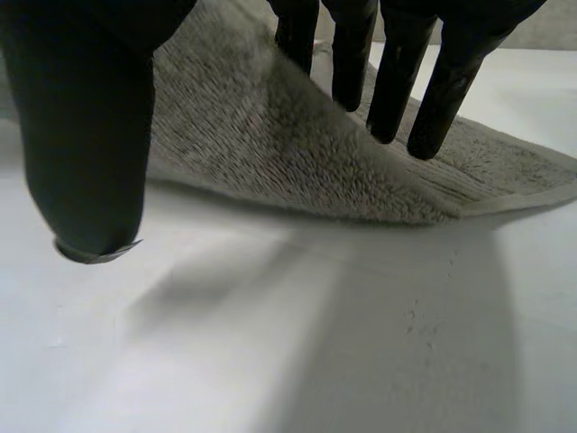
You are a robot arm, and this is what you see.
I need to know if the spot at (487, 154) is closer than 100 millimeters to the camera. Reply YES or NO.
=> NO
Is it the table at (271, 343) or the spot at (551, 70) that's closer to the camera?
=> table at (271, 343)
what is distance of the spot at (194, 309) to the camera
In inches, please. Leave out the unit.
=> 4.8
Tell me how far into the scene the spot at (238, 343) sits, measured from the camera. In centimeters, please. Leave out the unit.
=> 10.9
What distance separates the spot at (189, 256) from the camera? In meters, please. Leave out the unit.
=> 0.144
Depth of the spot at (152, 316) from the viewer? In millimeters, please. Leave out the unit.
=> 119
